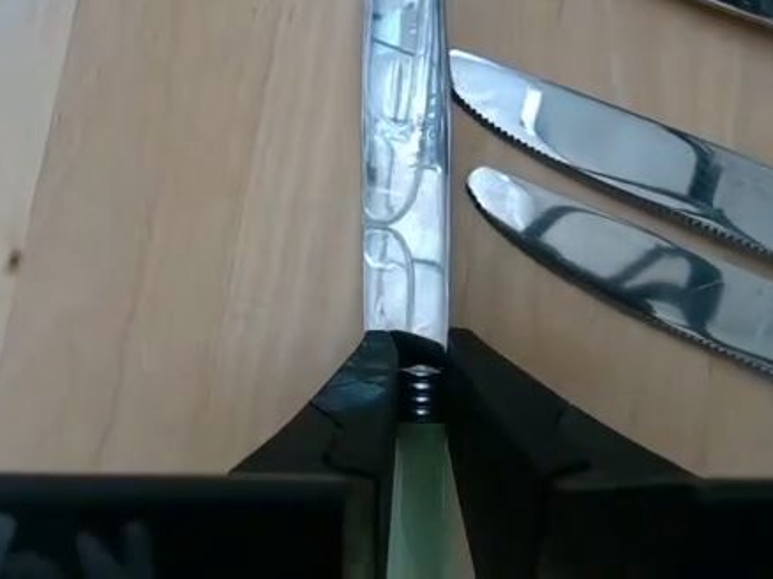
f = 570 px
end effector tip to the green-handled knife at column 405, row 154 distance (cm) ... 4.0
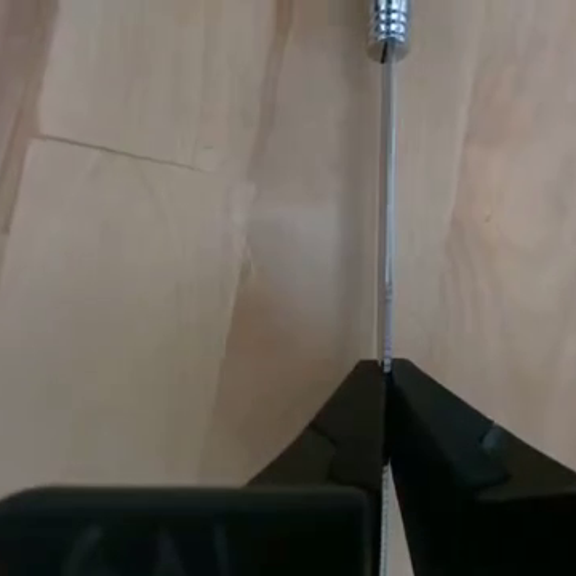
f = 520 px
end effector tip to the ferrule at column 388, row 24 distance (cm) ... 7.6
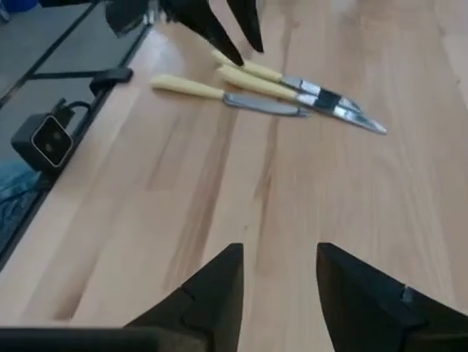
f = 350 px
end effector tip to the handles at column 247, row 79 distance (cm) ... 34.2
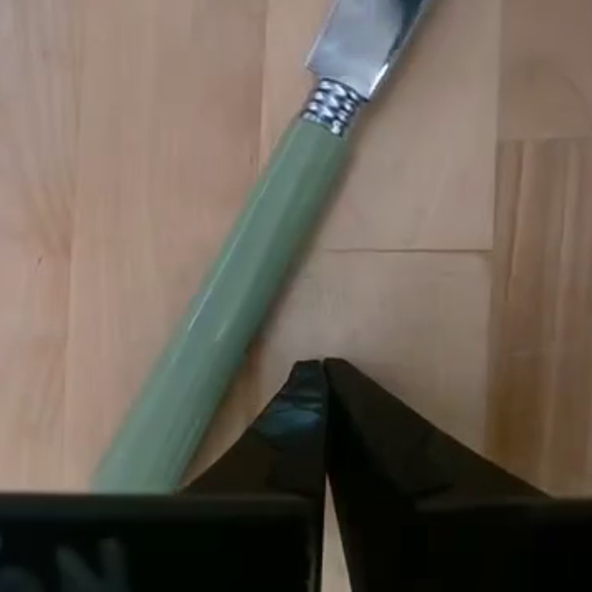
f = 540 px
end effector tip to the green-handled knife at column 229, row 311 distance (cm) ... 2.8
